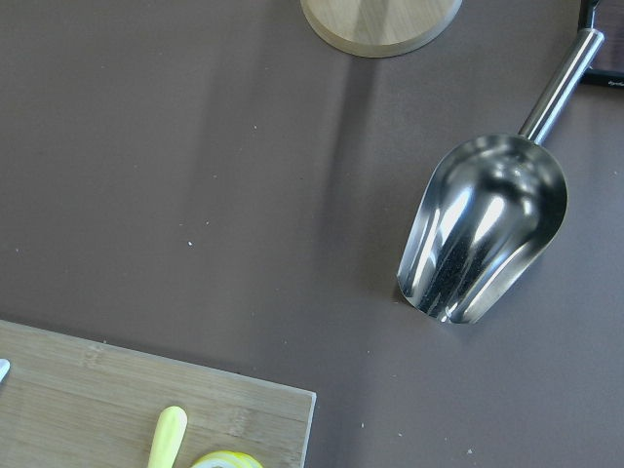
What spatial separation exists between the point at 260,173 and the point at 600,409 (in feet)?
1.06

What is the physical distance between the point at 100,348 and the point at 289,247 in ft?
0.58

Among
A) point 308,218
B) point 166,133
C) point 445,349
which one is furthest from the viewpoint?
point 166,133

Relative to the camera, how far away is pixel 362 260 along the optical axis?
374 mm

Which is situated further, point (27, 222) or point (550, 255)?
point (27, 222)

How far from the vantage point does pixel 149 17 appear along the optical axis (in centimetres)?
44.3

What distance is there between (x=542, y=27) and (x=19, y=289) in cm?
51.9

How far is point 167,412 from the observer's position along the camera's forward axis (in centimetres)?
34.6

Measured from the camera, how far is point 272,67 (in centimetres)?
41.6

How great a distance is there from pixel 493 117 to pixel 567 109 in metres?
0.06

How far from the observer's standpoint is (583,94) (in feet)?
1.23

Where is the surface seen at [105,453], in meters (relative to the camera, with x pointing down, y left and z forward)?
(0.174, 0.163, 0.354)

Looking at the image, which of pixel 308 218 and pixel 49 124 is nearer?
pixel 308 218

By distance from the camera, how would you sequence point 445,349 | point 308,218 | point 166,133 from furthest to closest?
point 166,133 → point 308,218 → point 445,349

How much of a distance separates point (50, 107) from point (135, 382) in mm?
278

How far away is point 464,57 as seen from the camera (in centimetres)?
39.6

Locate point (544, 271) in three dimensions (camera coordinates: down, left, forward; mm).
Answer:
(31, -182, 355)

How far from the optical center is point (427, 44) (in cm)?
40.2

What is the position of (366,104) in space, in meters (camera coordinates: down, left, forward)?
(-0.113, -0.047, 0.398)

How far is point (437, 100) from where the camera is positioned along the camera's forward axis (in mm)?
392

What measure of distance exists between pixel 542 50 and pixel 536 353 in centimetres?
25.5

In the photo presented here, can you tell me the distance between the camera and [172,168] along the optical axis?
1.344ft

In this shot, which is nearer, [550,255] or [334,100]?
[550,255]
